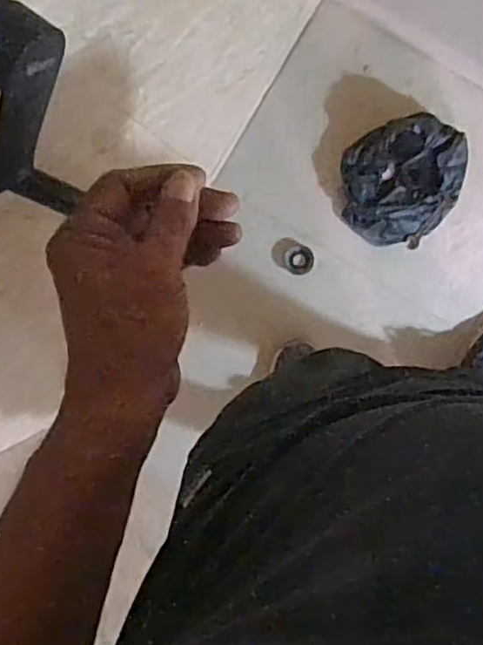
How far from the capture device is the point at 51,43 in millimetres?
357

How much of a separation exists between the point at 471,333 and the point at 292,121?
544mm

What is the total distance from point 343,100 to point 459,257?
0.383 m

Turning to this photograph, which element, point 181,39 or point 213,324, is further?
point 213,324

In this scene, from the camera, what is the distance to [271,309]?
1.336m

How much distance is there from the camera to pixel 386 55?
127.3 cm

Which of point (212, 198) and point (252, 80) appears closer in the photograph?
point (212, 198)

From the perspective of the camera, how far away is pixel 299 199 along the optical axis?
133.2 centimetres

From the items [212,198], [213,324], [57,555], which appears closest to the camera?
[57,555]

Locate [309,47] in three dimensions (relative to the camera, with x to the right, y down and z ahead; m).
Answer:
(0.133, -0.536, 1.280)

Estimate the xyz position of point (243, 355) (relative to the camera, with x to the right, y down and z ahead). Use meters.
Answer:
(0.005, 0.063, 1.352)

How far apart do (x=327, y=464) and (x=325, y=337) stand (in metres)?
0.967

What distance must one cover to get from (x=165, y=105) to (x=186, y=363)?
58.8 centimetres

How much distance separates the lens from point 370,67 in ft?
4.215

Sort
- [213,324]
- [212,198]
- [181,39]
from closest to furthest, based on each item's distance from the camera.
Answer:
[212,198] < [181,39] < [213,324]

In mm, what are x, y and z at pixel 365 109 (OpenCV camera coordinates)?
(244, -417, 1285)

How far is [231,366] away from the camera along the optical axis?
1355mm

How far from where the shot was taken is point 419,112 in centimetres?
120.7

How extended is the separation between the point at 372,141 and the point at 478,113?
0.215 metres

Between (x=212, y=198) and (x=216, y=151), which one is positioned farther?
(x=216, y=151)

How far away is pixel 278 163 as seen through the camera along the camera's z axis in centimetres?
132.5

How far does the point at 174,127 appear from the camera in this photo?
0.969 meters

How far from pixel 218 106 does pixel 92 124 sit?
1.377ft
